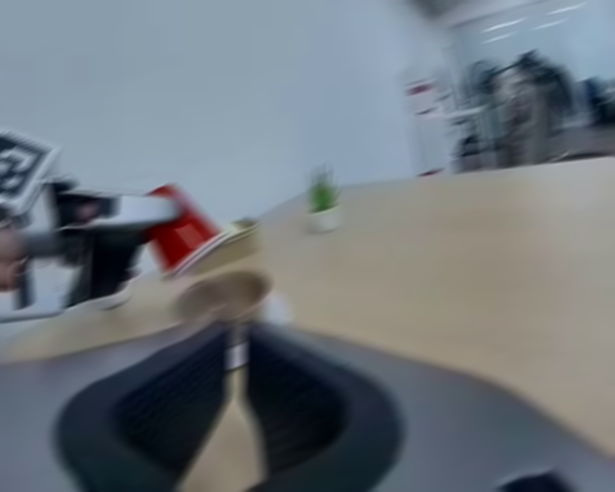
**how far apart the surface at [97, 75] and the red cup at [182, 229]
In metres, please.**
about 0.571 m

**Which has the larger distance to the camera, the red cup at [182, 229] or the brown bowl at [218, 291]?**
the brown bowl

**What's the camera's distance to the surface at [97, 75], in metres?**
about 0.433 m

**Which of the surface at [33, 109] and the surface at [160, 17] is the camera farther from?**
the surface at [160, 17]

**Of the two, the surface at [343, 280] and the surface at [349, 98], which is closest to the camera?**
the surface at [343, 280]

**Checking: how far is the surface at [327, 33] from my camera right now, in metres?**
about 1.243 m

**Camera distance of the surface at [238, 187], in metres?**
about 0.807 m

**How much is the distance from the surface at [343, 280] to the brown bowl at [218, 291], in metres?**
about 0.171 m

